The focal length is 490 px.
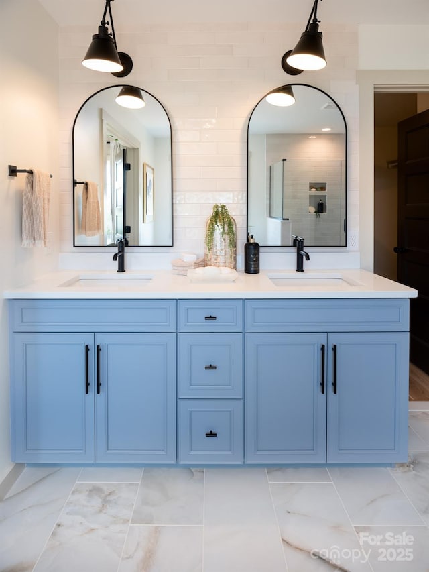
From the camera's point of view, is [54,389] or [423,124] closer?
[54,389]

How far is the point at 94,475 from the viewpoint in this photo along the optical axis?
2357mm

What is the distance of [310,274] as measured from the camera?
294 centimetres

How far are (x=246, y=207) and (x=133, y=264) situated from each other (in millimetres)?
802

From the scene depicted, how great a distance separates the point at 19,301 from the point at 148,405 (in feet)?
2.59

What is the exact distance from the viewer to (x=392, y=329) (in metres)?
2.34

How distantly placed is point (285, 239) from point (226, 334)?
3.25 feet

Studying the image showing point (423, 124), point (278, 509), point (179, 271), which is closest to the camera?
point (278, 509)

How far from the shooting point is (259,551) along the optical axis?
71.2 inches

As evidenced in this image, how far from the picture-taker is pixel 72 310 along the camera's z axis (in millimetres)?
2322

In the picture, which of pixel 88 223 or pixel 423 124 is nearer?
pixel 88 223

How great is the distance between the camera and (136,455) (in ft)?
7.77

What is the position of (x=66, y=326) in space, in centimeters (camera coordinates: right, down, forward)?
(-71, 20, 233)

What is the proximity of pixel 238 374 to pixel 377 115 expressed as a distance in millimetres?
4598

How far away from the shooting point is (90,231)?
3039 mm

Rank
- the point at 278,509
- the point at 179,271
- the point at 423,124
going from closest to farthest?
the point at 278,509 < the point at 179,271 < the point at 423,124

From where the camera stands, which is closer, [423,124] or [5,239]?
[5,239]

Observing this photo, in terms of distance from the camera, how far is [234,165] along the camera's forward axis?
9.95 ft

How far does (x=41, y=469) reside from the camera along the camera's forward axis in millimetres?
2430

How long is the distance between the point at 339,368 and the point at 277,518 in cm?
74

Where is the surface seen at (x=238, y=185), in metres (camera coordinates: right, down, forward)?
(0.15, -0.63, 3.04)

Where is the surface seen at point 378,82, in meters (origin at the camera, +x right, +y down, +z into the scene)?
(1.02, -1.26, 3.02)

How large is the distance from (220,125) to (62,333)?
5.22ft
